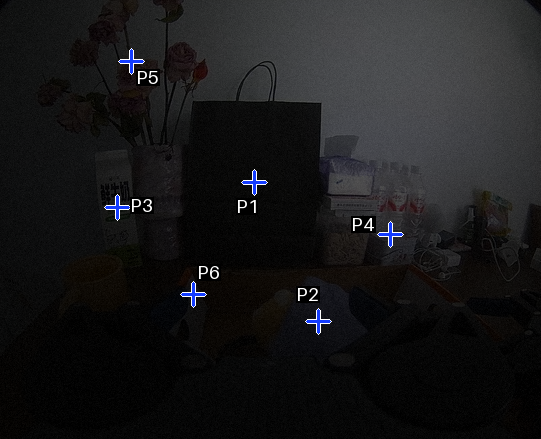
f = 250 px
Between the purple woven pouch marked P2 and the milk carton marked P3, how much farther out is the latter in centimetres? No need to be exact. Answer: 21 centimetres
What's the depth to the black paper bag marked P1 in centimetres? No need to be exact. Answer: 47 centimetres
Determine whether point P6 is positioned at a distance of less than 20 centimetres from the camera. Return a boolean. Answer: False
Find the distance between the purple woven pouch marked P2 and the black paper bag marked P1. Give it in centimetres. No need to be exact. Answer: 32 centimetres
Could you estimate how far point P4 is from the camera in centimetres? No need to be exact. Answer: 53 centimetres
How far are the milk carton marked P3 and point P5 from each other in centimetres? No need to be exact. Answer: 26 centimetres
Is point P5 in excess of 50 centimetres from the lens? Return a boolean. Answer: False
